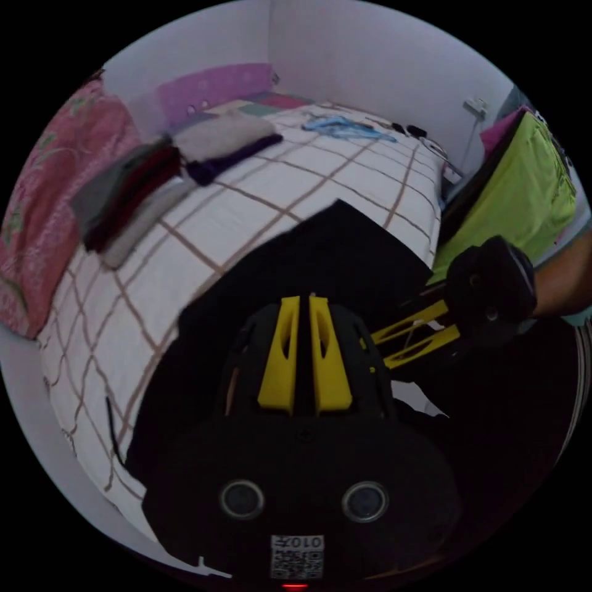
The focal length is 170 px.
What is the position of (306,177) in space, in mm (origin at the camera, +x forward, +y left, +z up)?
(458, -28, 388)

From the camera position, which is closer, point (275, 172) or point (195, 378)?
point (195, 378)

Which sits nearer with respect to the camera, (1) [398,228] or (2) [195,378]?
(2) [195,378]

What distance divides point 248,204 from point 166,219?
261 millimetres

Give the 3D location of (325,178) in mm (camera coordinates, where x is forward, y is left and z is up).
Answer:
(461, -88, 388)

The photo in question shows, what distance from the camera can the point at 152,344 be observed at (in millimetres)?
278

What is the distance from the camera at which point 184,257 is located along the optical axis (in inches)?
13.69

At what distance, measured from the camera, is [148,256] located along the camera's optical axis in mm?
349

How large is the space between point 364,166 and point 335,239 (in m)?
0.45

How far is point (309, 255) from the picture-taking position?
340 mm

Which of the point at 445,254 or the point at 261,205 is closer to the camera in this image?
the point at 261,205

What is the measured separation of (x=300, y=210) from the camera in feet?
1.32

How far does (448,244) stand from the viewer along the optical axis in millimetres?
529

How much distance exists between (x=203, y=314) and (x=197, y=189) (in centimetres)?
44.7

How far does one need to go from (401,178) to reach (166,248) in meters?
0.83

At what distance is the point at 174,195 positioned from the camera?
38.1 centimetres

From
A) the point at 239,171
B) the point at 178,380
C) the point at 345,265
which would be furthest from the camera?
the point at 239,171

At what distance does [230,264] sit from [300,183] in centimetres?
32.9

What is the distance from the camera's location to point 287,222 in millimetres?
385

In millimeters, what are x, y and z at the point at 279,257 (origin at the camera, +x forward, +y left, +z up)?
(329, 35, 86)

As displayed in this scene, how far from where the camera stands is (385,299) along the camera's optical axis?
32.5cm

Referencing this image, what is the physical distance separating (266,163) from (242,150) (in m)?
0.11

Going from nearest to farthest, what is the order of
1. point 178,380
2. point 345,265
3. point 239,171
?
1. point 178,380
2. point 345,265
3. point 239,171
